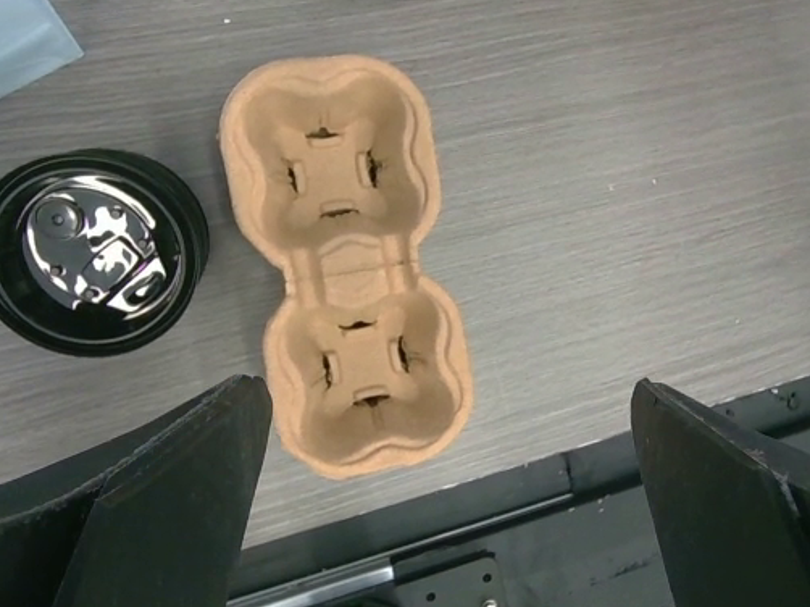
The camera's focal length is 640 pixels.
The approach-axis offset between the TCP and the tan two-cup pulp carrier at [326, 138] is 8.7 inches.
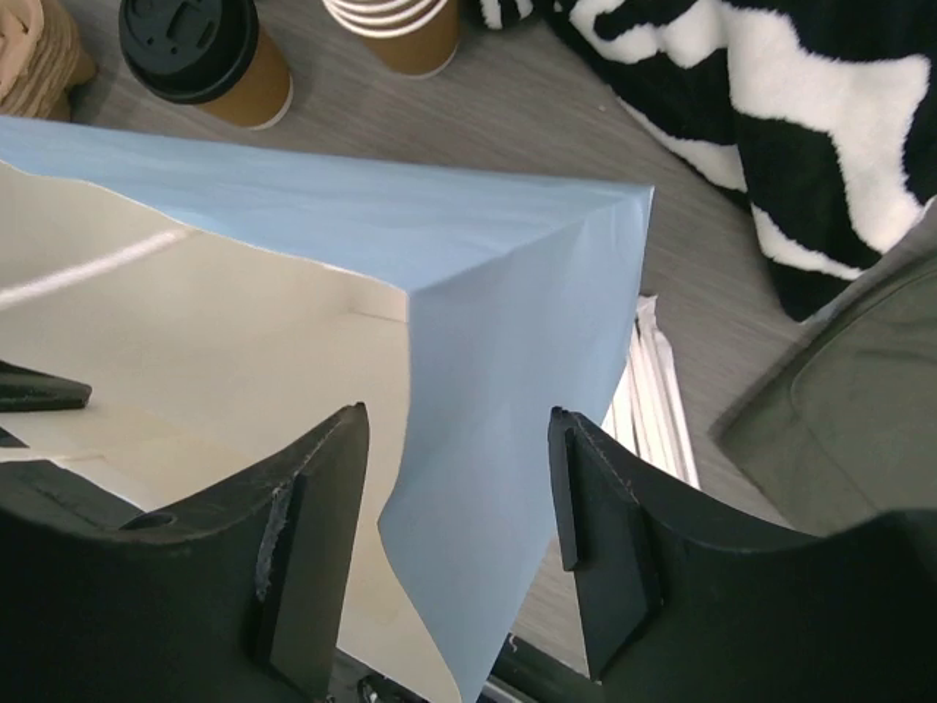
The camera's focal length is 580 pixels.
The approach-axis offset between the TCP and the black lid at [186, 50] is 10.7 inches.
